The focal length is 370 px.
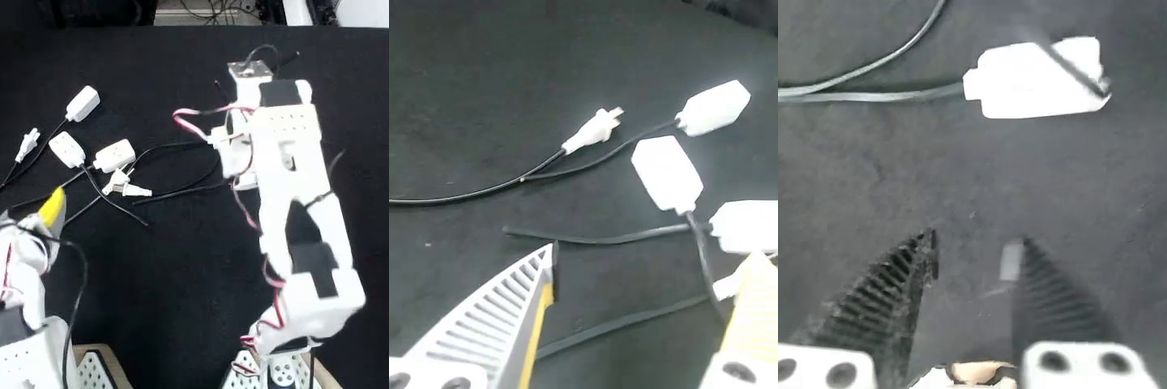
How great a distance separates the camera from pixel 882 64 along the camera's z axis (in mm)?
174

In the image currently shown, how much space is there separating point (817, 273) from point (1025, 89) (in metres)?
0.17

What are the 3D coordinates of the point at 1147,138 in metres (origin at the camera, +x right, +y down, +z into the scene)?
(0.088, -0.029, 0.188)

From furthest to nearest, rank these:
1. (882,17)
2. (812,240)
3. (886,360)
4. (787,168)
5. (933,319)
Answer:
1. (933,319)
2. (812,240)
3. (787,168)
4. (882,17)
5. (886,360)

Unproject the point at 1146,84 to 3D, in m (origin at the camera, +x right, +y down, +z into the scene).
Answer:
(0.082, -0.052, 0.175)

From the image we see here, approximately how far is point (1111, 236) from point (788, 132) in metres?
0.19

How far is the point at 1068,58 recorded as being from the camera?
161 millimetres

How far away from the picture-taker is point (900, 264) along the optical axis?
109 millimetres

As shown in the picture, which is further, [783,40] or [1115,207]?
[1115,207]

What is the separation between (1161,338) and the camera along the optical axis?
259 millimetres

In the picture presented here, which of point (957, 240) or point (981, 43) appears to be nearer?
point (981, 43)

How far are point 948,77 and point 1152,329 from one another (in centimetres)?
21.5

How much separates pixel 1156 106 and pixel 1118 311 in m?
0.14

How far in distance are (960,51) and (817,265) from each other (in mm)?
160

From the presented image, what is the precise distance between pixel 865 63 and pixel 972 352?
0.21m

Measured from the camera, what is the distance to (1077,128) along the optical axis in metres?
0.19

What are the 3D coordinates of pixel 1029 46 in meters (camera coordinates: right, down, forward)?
(0.026, -0.066, 0.165)

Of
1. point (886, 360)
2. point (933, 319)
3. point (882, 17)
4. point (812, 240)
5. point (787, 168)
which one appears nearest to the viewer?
point (886, 360)

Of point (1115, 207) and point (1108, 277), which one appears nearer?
point (1115, 207)

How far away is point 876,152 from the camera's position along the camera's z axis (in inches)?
7.72

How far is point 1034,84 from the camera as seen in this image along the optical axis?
0.545ft

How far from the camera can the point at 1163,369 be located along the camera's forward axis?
0.28 m

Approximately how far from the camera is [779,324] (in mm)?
263
